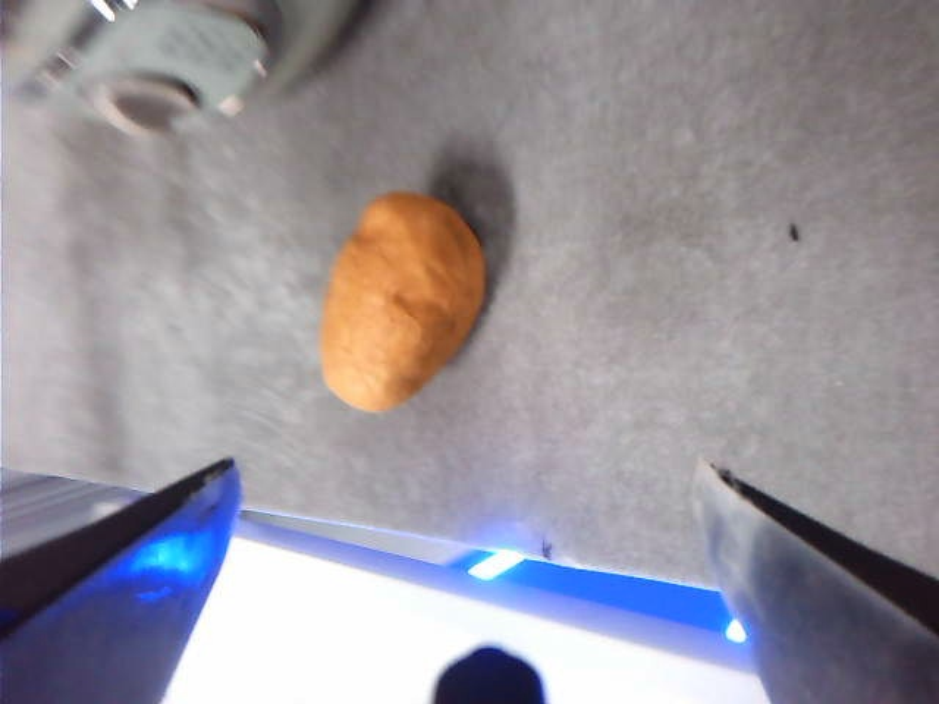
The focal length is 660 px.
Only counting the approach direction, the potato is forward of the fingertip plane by 13 cm.
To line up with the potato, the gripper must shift left.
